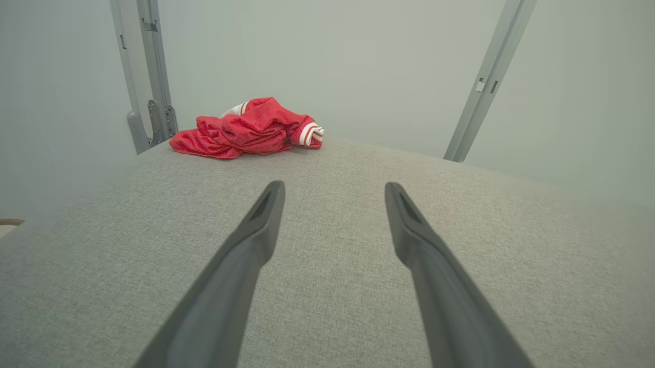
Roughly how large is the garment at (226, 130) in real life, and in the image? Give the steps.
Real size ≈ 22.4 cm
Edges: (173, 137), (313, 120)
Size in pixels = √((313 - 173)² + (137 - 120)²) = 141 px
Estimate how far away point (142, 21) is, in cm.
70.9
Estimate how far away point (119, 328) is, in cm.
17.5
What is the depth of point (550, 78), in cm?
66.3
